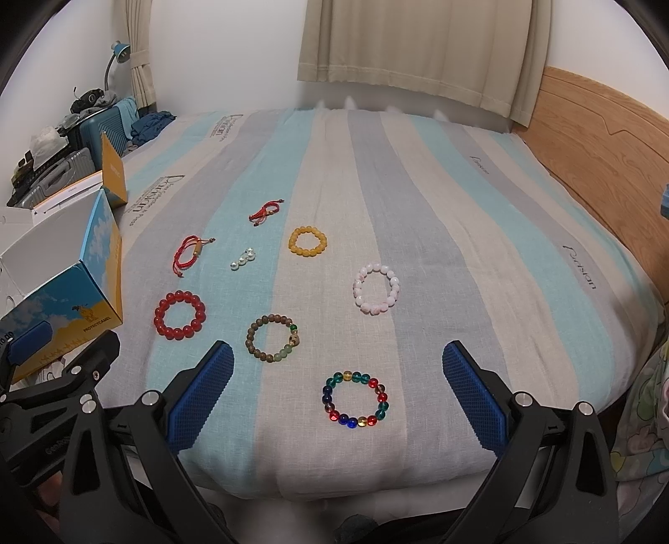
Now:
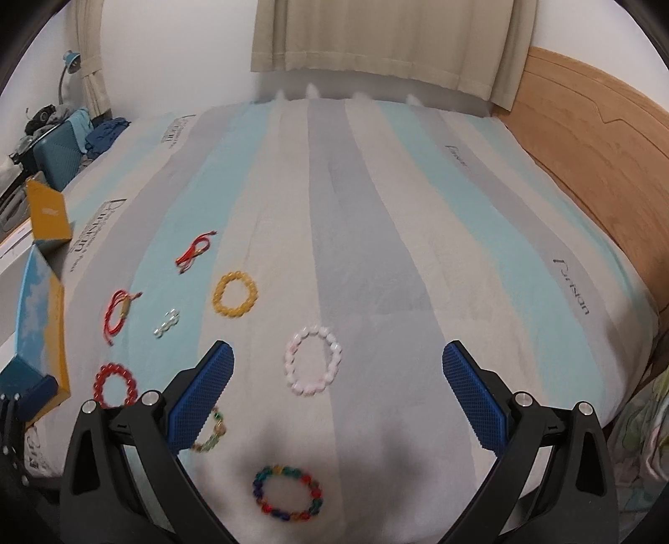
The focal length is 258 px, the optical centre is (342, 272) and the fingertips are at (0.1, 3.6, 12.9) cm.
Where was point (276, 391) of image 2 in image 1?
[347, 310]
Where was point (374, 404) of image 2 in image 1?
[428, 326]
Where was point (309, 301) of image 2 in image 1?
[370, 249]
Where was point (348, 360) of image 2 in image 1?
[405, 293]
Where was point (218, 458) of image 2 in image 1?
[289, 367]
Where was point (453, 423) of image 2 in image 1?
[490, 354]
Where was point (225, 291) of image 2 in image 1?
[298, 239]
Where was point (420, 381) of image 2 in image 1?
[462, 314]
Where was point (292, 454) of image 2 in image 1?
[361, 362]
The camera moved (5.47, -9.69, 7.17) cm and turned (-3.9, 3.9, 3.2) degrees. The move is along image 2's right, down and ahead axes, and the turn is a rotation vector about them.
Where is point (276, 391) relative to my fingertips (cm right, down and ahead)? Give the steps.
Match in image 1: (347, 310)
Lens distortion: too large to triangulate
Depth by eye: about 23.9 cm
Right of the camera: about -6.8 cm
Down from the camera: about 12.3 cm
From the fingertips = (right, down, depth) - fingertips = (-6.8, 12.3, 23.9) - (0.1, 3.6, 12.9) = (-6.9, 8.7, 11.0) cm
If I closed now, would that point be between the fingertips? no
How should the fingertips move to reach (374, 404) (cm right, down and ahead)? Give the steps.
Match in image 1: (428, 326)
Lens distortion: too large to triangulate
Depth by eye: about 24.0 cm
Right of the camera: about 3.3 cm
Down from the camera: about 13.6 cm
From the fingertips = (right, down, depth) - fingertips = (3.3, 13.6, 24.0) - (0.1, 3.6, 12.9) = (3.2, 10.0, 11.1) cm
If I closed now, would that point be between the fingertips? no
